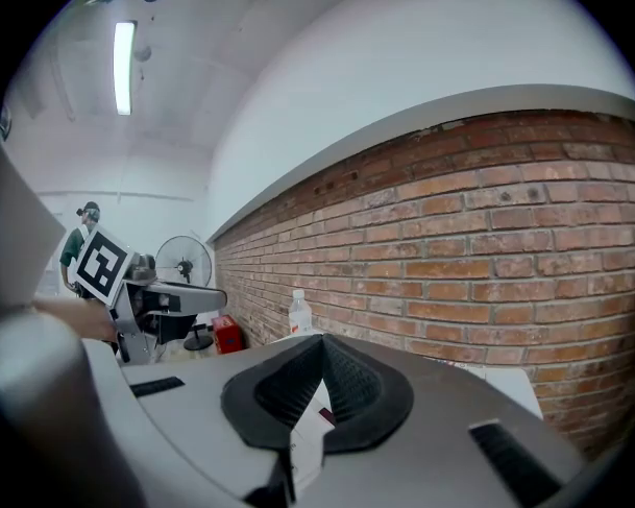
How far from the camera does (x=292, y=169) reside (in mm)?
590

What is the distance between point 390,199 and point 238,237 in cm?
139.1

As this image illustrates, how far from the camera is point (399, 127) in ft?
1.152

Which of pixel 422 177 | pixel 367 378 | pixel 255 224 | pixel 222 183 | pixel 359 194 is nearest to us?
pixel 367 378

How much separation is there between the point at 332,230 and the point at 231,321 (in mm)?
1284

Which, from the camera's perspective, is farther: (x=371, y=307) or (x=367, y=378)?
(x=371, y=307)

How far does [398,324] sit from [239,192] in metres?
1.216

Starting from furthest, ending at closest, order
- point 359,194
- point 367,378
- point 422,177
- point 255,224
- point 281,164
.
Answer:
point 255,224 → point 281,164 → point 359,194 → point 422,177 → point 367,378

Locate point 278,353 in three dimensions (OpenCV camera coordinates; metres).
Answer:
(-0.022, 0.057, 0.080)

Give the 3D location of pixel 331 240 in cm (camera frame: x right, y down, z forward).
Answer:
(5.5, -5.5, 63.2)

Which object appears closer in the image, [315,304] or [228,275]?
[315,304]

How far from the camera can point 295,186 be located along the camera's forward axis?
803 millimetres

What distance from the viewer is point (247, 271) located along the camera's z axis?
4.097 ft

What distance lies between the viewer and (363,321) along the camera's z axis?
52.0 centimetres

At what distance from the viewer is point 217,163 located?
1.866 m

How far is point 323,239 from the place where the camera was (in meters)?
0.660

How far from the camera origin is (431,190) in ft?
1.229

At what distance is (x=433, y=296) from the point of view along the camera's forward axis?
369mm

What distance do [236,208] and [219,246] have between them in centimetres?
127.1

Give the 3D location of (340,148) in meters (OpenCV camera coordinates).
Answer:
(0.075, -0.353, 0.470)

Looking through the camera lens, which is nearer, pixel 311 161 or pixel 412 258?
pixel 412 258

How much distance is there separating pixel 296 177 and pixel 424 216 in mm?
539

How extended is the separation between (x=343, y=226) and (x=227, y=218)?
42.54 inches
